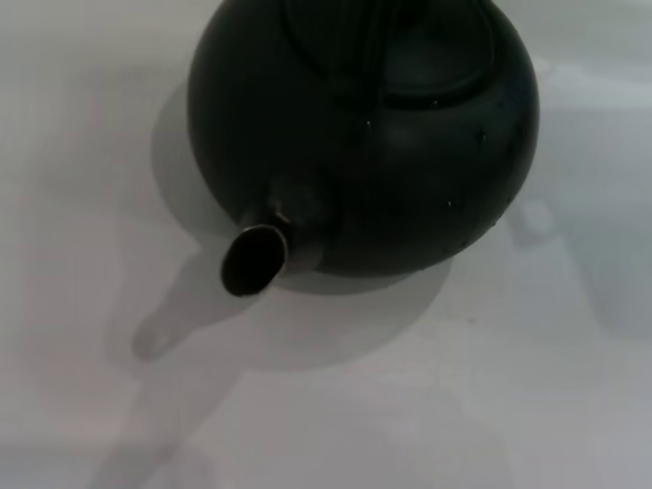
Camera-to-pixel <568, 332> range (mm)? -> Approx. 267 millimetres.
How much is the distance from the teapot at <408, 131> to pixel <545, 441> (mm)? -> Approx. 136 millimetres.
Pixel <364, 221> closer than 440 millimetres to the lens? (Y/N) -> Y.
